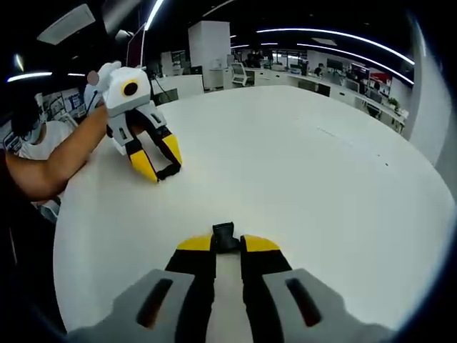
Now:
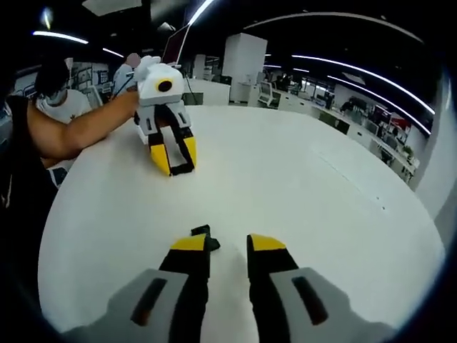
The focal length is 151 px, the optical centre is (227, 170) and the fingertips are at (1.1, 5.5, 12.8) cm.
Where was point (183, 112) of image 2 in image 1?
[156, 112]
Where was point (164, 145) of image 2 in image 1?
[144, 151]
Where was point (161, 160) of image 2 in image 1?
[145, 167]
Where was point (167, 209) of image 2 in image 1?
[161, 218]
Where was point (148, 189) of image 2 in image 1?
[138, 200]
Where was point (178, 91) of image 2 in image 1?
[145, 91]
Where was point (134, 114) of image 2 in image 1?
[106, 128]
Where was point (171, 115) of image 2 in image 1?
[143, 118]
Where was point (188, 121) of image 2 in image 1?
[162, 119]
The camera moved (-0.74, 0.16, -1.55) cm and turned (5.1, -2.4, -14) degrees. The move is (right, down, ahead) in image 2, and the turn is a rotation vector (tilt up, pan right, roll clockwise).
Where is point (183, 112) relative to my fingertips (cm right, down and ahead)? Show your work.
In image 1: (156, 112)
Lens distortion: too large to triangulate
Estimated depth ~ 24.7 cm
Right of the camera ~ -7.8 cm
Down from the camera ~ -10.4 cm
From the fingertips = (right, down, depth) - fingertips = (-7.8, -10.4, 24.7) - (1.1, 5.5, 12.8) = (-8.9, -15.9, 11.9) cm
Between the fingers? no
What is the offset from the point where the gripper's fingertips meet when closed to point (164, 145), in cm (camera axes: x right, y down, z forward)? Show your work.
In image 1: (144, 151)
Lens distortion: too large to triangulate
Estimated depth ~ 20.6 cm
Right of the camera ~ -9.2 cm
Down from the camera ~ -3.7 cm
From the fingertips = (right, down, depth) - fingertips = (-9.2, -3.7, 20.6) - (1.1, 5.5, 12.8) = (-10.3, -9.2, 7.8) cm
Between the fingers? no
